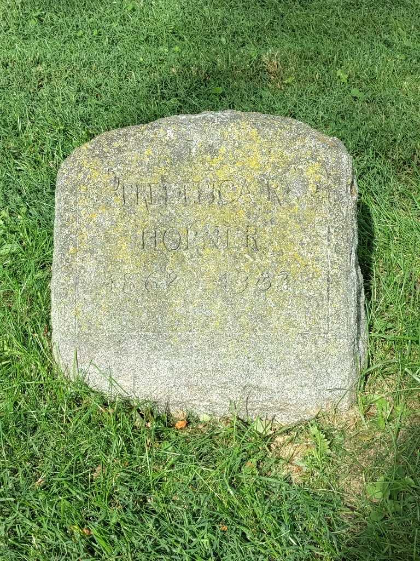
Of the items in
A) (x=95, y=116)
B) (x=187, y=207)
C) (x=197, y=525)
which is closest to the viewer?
(x=197, y=525)

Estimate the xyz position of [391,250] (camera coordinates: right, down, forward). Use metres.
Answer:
(0.99, -0.17, 3.07)

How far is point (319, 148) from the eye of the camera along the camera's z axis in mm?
2438

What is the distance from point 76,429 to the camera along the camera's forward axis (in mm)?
2420

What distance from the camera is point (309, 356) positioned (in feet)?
7.81

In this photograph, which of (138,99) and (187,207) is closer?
(187,207)

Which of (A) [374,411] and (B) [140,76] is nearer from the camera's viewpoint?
(A) [374,411]

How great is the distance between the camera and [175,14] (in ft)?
15.9

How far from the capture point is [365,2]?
4.83 metres

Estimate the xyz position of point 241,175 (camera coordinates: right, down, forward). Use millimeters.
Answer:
(141, -462, 2477)

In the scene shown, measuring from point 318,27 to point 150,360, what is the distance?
3467mm

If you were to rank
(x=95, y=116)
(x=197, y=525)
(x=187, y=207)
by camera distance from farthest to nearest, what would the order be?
1. (x=95, y=116)
2. (x=187, y=207)
3. (x=197, y=525)

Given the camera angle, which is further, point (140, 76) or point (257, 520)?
point (140, 76)

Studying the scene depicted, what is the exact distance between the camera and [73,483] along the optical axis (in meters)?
2.23

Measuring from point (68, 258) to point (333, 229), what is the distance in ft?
3.82

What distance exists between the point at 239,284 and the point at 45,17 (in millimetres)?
3766

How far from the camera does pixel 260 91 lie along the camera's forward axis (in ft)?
13.5

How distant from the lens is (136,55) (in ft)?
14.7

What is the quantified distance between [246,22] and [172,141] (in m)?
2.74

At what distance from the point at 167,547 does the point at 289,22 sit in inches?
166

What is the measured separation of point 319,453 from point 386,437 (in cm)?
29

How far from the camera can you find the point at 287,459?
235 cm

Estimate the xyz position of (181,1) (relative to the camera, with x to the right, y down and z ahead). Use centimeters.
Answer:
(-25, -246, 497)
